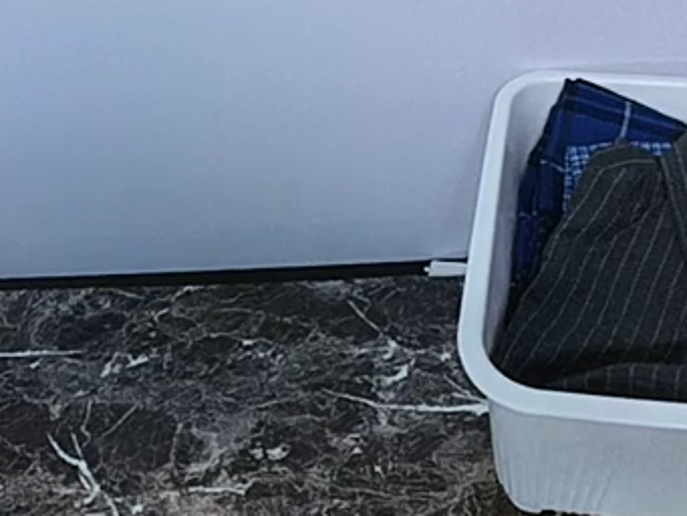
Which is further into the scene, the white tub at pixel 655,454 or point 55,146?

Point 55,146.

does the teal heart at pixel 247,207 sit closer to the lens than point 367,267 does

No teal heart visible.

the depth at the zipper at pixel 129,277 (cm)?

Not in this picture.

